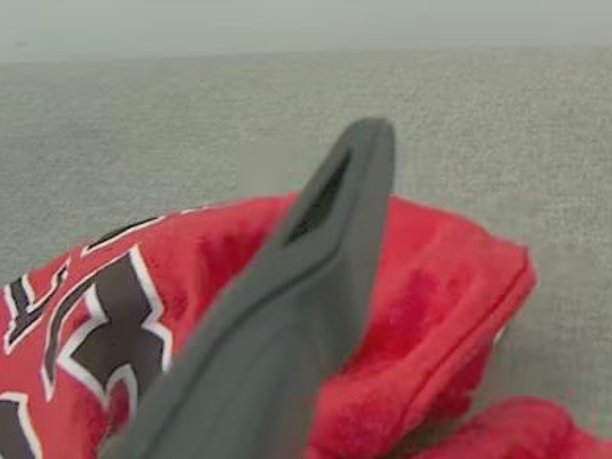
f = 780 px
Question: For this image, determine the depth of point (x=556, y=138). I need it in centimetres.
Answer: around 35.5 cm

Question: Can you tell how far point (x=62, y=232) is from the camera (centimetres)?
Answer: around 40.8 cm

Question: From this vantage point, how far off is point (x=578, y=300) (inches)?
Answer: around 10.9 in

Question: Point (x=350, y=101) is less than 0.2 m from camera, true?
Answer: no

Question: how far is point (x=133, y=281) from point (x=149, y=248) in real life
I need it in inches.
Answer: around 0.4 in

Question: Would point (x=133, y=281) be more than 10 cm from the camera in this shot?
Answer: yes

